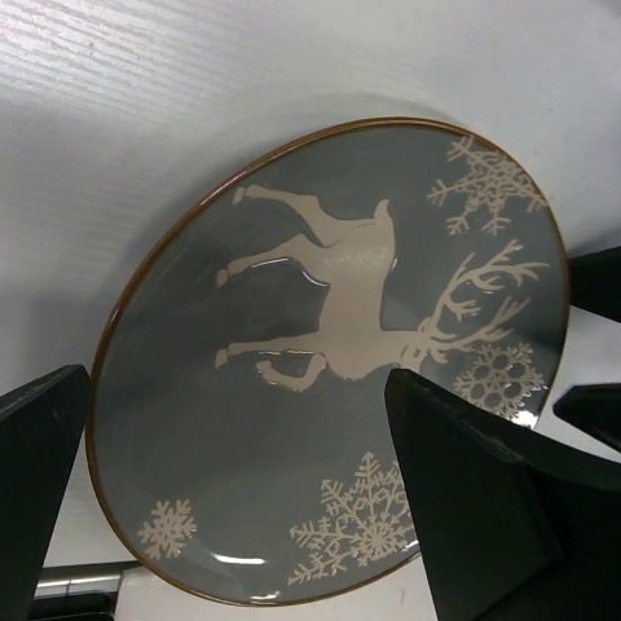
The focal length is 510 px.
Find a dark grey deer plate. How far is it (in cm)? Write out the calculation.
Pixel: (381, 245)
Opposite edges: (141, 559), (507, 156)
Apparent span = sqrt((507 - 141)^2 + (559 - 156)^2) = 544 px
Real span ≈ 20.2 cm
Distance = focal length * real span / apparent span = 510 * 20.2 / 544 = 18.9 cm
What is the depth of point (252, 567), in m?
0.222
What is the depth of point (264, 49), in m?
0.157
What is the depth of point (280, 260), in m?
0.176
